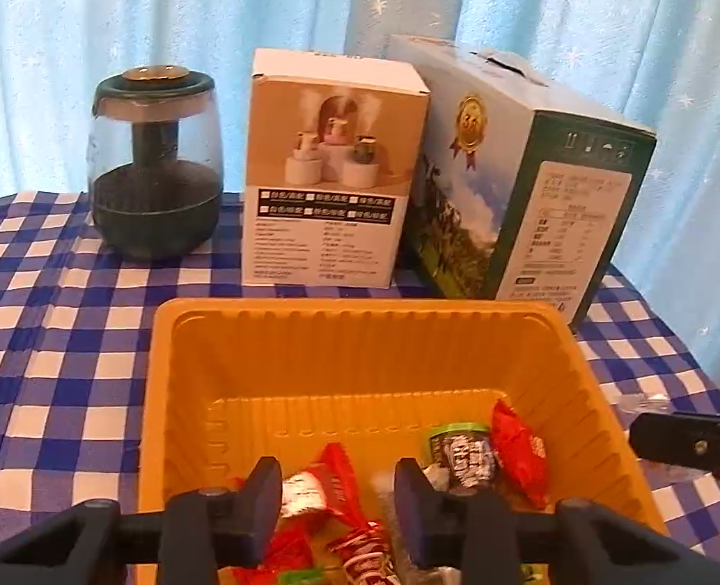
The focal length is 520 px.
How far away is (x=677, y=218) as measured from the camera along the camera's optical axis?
72.3 cm

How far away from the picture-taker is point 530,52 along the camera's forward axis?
0.582m

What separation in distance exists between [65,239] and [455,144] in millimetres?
379

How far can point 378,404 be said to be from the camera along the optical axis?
352 millimetres

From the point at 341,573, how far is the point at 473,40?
2.178 feet

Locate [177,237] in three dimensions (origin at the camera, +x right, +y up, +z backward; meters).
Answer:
(-0.161, 0.051, -0.440)

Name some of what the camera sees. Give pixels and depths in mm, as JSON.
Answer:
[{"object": "orange tray", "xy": [355, 348], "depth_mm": 336}, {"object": "jar", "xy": [157, 167], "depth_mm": 409}, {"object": "white box", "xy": [331, 181], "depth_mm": 405}]

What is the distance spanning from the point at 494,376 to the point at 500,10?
1.697 feet

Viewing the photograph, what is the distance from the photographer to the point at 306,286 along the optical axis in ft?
1.507

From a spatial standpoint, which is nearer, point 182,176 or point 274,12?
point 182,176

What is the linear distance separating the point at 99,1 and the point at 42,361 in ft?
1.692

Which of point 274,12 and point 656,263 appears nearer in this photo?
point 274,12

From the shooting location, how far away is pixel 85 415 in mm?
303

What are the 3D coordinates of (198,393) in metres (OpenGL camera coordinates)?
(-0.101, -0.062, -0.309)

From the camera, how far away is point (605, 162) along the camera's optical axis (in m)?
0.346

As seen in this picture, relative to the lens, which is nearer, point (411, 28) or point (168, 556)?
point (168, 556)

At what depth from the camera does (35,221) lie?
1.572 feet

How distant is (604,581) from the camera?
0.061m
